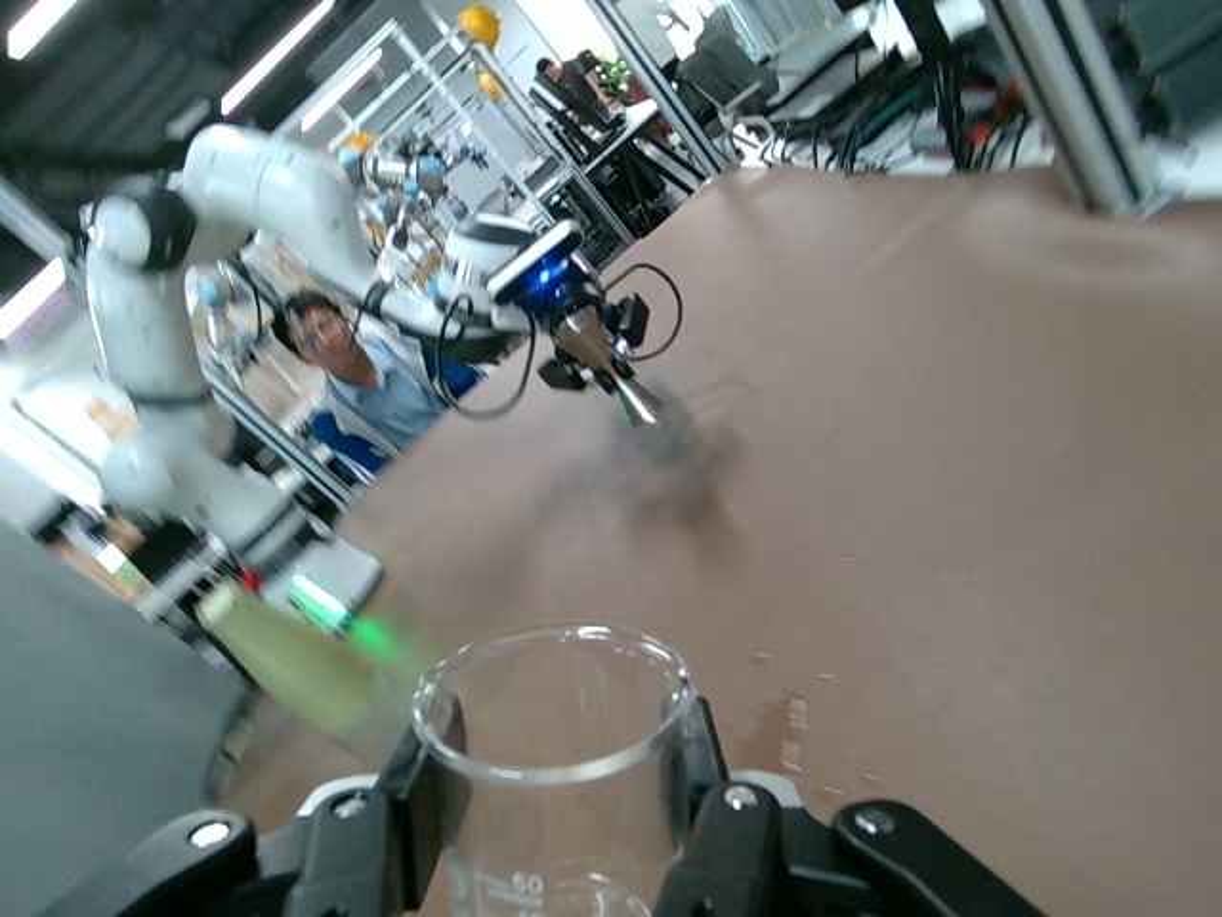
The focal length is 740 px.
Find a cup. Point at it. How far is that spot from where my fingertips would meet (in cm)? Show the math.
Where the fingertips would meet: pixel (566, 731), depth ≈ 16.4 cm
Cup: pixel (548, 725), depth ≈ 16.1 cm
Forward = object depth − fingertip depth = 16.1 − 16.4 = -0.3 cm
Right of the fingertips ≈ -0.4 cm
Down from the fingertips ≈ -0.2 cm
Total distance = √(forward² + right² + down²) = √((-0.3)² + (-0.4)² + (-0.2)²) = 0.5 cm
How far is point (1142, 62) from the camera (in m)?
0.583
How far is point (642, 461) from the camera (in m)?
0.833
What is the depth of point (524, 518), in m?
0.949
